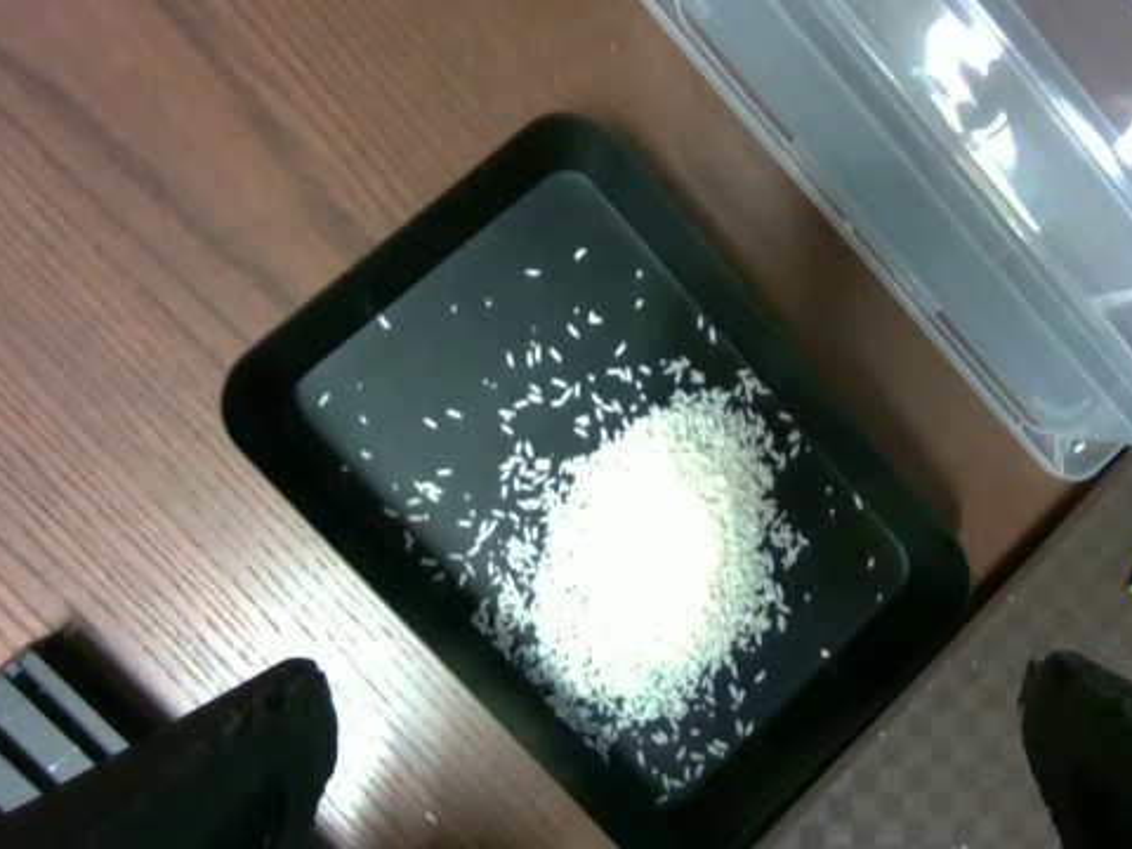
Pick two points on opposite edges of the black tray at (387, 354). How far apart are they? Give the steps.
Real span ≈ 29.2 cm
Opposite edges: (388, 243), (829, 763)
Apparent span = √((829 - 388)² + (763 - 243)²) = 682 px
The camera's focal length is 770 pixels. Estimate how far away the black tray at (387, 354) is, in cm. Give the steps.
Depth = focal length × real span / apparent span = 770 × 29.2 / 682 = 33.0 cm
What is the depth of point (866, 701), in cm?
33.9
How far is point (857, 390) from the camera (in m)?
0.360
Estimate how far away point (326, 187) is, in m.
0.326
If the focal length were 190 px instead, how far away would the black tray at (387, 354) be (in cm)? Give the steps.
Depth = focal length × real span / apparent span = 190 × 29.2 / 682 = 8.1 cm
